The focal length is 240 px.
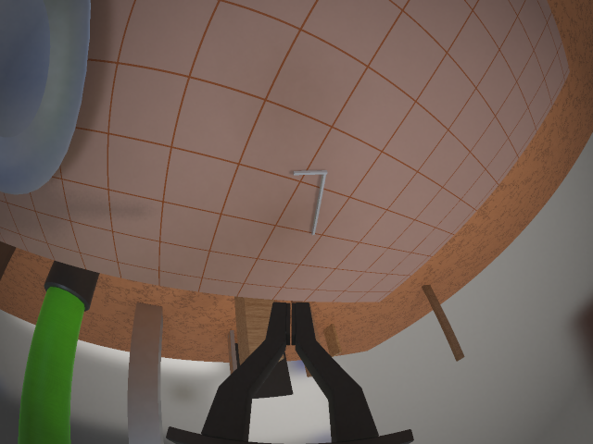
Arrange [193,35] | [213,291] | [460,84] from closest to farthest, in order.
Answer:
1. [193,35]
2. [460,84]
3. [213,291]

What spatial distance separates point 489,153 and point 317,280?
296 millimetres

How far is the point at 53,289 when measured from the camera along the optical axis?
208 mm

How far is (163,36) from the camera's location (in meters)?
0.102

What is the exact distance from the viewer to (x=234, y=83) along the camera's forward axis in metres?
0.138

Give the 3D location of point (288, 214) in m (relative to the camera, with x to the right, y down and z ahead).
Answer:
(-0.008, -0.008, 0.232)

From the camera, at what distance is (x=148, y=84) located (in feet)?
0.399

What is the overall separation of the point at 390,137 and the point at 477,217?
8.564ft

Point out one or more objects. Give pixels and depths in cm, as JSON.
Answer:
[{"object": "hex key", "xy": [321, 191], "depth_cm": 21.6}]

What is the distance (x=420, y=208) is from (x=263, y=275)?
21.5 centimetres

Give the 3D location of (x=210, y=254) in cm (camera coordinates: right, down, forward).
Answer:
(-9.6, 3.7, 25.3)

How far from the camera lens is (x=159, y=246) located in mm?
228

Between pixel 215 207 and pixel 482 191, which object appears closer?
pixel 215 207

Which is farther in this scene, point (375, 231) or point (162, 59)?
point (375, 231)

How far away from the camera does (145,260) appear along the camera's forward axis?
0.239 m

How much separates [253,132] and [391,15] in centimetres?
13.9

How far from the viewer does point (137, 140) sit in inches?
5.78

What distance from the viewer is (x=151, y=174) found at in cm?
17.0
